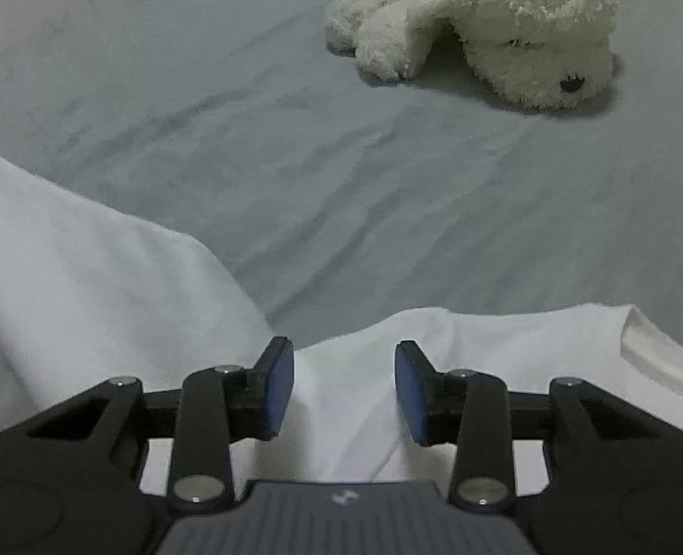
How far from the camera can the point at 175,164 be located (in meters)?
0.321

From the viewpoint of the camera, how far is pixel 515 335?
0.184 metres

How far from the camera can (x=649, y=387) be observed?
0.543 feet

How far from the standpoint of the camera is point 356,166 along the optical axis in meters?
0.290

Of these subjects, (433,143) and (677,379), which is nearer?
(677,379)

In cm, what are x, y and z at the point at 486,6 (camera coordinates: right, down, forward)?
(9.8, -17.9, 27.8)

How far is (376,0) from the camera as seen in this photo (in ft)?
1.275

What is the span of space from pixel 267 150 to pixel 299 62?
0.139 meters

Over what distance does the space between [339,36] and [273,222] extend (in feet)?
0.750

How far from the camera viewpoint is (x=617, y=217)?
23.6cm

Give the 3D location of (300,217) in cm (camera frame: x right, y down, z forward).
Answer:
(-2.3, -3.3, 26.8)

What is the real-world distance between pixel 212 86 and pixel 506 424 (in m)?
0.400

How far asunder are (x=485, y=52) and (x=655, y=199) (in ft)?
0.528

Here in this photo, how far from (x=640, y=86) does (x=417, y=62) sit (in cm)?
19.0

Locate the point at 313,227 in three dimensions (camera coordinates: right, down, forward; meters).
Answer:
(-0.015, -0.027, 0.261)

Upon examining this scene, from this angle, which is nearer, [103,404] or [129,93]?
[103,404]

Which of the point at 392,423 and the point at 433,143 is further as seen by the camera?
the point at 433,143

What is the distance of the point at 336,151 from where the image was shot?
0.997 feet

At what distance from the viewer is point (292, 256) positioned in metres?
0.249

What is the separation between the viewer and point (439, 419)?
9.2 cm

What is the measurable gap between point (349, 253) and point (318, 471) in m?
0.115

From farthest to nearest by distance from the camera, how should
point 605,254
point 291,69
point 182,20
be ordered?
1. point 182,20
2. point 291,69
3. point 605,254

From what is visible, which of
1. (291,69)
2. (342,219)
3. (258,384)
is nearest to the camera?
(258,384)
